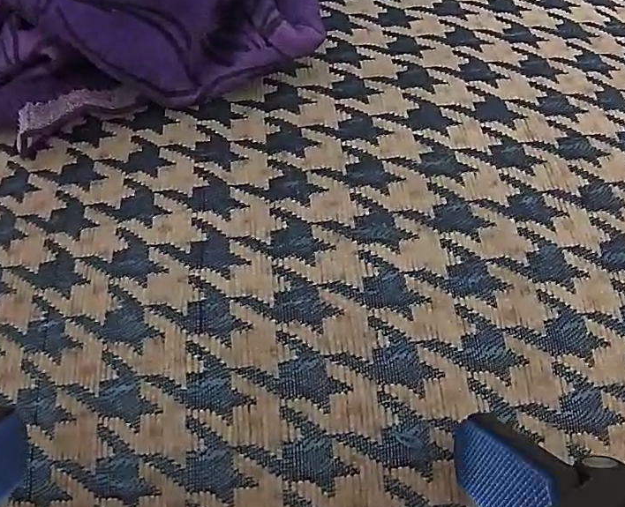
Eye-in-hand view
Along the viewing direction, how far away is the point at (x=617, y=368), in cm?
about 16 centimeters
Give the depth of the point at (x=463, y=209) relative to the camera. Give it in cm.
about 20 centimeters
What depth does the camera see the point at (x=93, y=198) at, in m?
about 0.21 meters
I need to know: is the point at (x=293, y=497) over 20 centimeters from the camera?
no
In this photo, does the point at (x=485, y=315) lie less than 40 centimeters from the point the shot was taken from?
yes
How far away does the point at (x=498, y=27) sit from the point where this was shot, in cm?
about 25 centimeters
